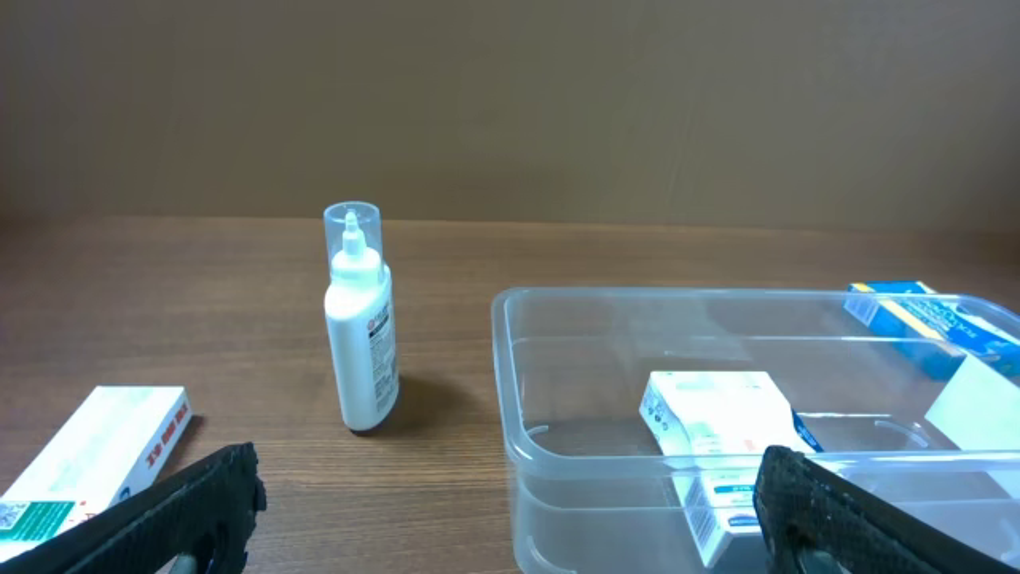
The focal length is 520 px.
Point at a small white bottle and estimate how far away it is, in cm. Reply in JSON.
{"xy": [359, 294], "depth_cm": 28.6}
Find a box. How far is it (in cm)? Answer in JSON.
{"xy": [101, 461], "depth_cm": 26.8}
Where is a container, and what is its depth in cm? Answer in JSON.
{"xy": [582, 340], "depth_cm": 31.5}
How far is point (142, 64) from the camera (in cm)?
51.4
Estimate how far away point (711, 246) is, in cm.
60.5
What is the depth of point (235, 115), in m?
0.546
